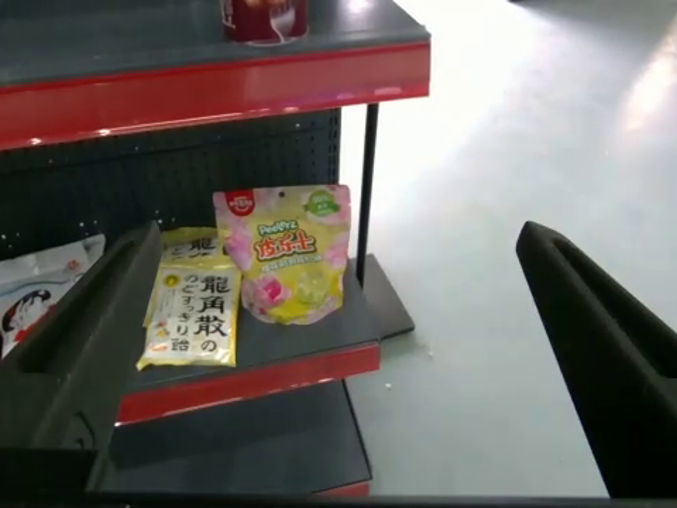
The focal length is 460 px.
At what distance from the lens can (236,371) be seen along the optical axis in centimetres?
63.4

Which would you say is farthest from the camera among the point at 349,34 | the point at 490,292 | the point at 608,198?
the point at 608,198

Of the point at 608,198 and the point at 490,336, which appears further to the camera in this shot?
the point at 608,198

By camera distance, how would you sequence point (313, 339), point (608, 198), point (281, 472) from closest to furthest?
1. point (313, 339)
2. point (281, 472)
3. point (608, 198)

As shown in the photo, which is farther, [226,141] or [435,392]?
[435,392]

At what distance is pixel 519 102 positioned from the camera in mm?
2199

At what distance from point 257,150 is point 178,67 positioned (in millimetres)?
431

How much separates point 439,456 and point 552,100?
1.785m

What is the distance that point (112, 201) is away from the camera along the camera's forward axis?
0.732m

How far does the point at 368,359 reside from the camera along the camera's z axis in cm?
68.8

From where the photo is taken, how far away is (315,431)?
99.6 cm

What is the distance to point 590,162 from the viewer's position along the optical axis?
1930 mm

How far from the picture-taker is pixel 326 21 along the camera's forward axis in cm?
37.4

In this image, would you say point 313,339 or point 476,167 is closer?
point 313,339

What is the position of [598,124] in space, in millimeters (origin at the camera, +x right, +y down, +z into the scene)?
(1127, -561, 2109)

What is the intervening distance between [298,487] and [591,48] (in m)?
2.721

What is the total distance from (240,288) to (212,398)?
16.8 centimetres

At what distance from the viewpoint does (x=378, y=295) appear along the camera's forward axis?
1.385 m

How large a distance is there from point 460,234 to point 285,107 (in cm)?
135.1

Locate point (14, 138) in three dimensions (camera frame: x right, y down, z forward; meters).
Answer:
(-0.221, -0.079, 0.303)

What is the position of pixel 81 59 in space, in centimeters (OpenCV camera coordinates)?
(-18.4, -13.9, 32.1)

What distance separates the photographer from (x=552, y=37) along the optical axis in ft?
8.823

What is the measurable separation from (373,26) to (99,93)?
0.696ft
